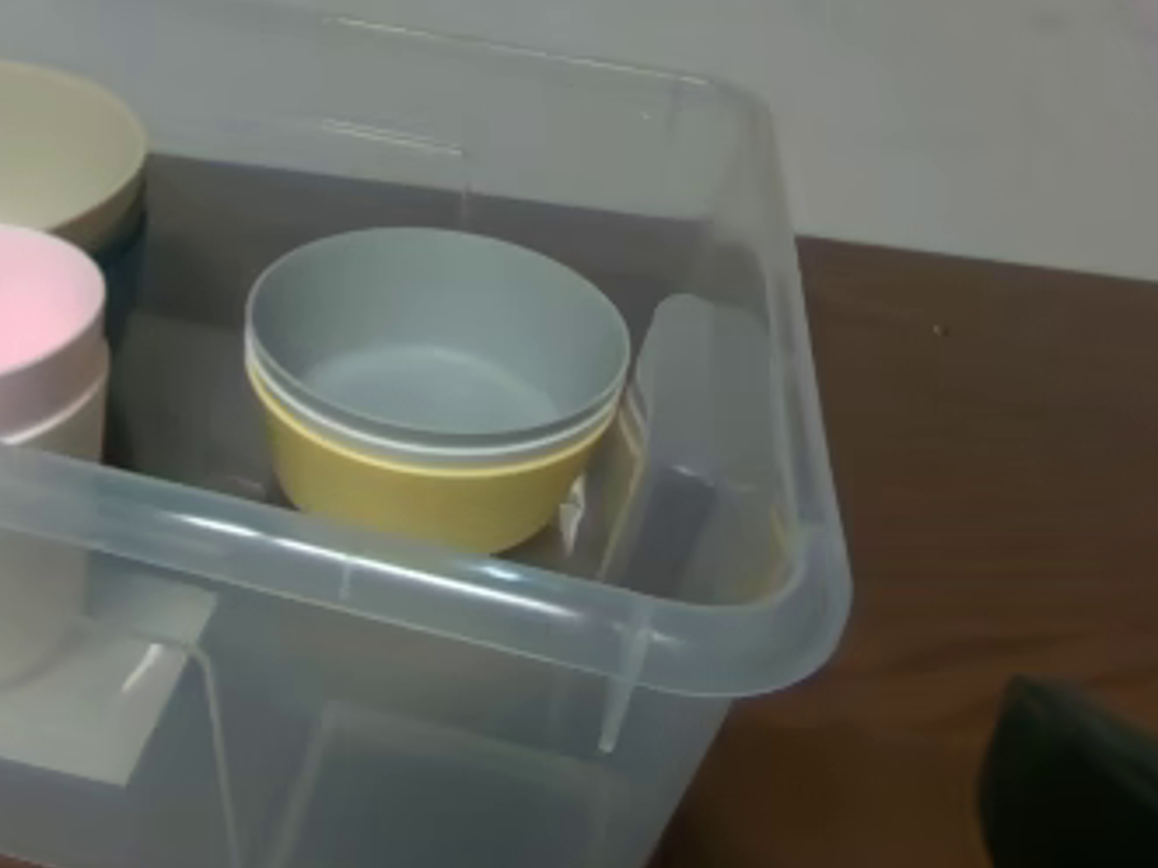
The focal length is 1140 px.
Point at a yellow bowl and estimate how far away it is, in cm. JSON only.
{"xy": [477, 509], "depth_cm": 31.0}
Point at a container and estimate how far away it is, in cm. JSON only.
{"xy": [351, 740], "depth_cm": 18.9}
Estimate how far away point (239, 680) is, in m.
0.188
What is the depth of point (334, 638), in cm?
17.3
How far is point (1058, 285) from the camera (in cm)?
56.6
